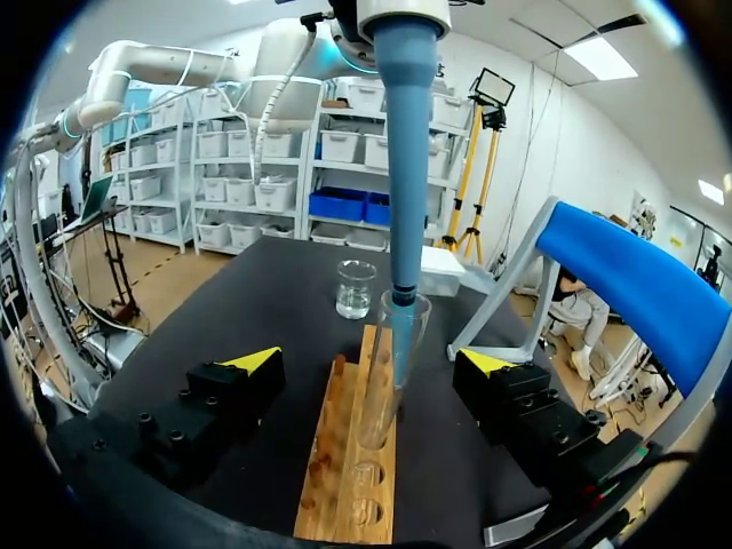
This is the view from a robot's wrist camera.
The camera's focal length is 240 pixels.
Operator: Where along the depth axis is the spot at [436, 109], counting from the camera? Measure in meters. Reply in plain English.
Robot: Estimated at 1.4 m.
Operator: From the camera, how far is the spot at [558, 357]? Measure in meters. Reply in plain English.
Robot: Around 1.4 m.
Operator: From the camera's point of view, how much farther is the spot at [503, 243] than the spot at [564, 328]? Measure in meters. Reply in plain English.
Robot: Around 0.7 m, I think.
